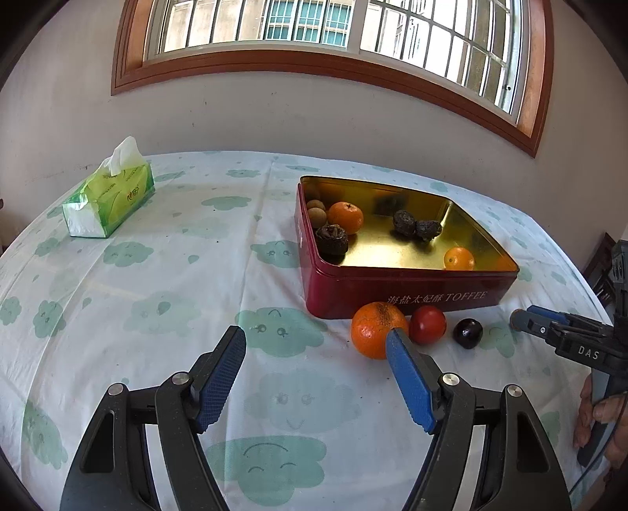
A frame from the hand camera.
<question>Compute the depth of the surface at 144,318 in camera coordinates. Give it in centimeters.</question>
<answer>15.5 centimeters.</answer>
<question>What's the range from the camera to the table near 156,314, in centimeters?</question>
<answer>16.1 centimeters from the camera.</answer>
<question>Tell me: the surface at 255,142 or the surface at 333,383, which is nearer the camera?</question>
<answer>The closer one is the surface at 333,383.</answer>
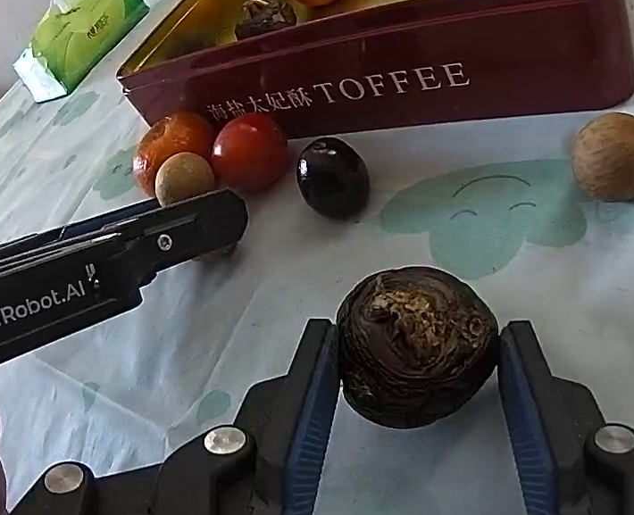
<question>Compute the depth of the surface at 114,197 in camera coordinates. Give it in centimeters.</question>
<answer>29.2 centimeters.</answer>
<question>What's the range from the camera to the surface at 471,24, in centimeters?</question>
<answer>15.7 centimeters from the camera.</answer>
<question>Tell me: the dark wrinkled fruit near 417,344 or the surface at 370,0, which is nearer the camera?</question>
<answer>The closer one is the dark wrinkled fruit near 417,344.</answer>
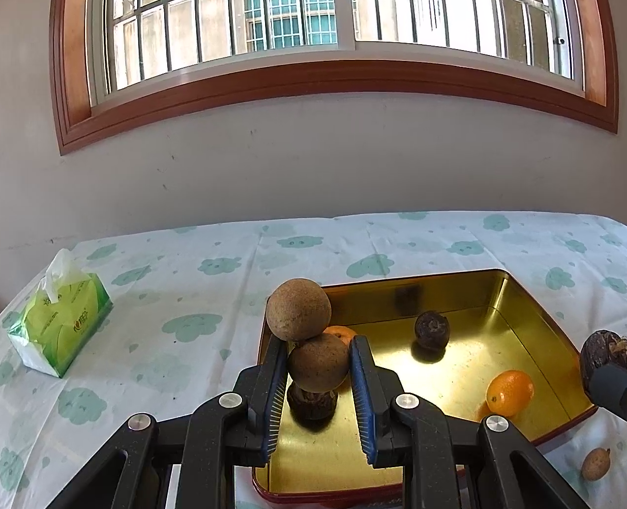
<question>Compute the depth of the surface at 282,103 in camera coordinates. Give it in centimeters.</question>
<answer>55.6 centimeters.</answer>
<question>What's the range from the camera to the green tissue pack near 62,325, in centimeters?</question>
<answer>24.3 centimeters from the camera.</answer>
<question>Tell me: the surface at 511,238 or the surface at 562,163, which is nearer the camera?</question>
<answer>The closer one is the surface at 511,238.</answer>
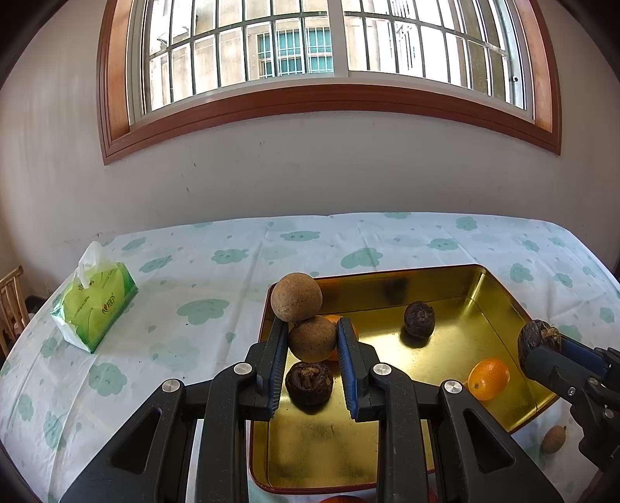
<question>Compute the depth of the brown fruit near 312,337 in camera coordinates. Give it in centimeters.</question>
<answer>10.9 centimeters.</answer>
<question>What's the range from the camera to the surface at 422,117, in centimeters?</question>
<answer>46.2 centimeters from the camera.</answer>
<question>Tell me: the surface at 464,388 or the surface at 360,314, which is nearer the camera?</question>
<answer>The closer one is the surface at 464,388.</answer>
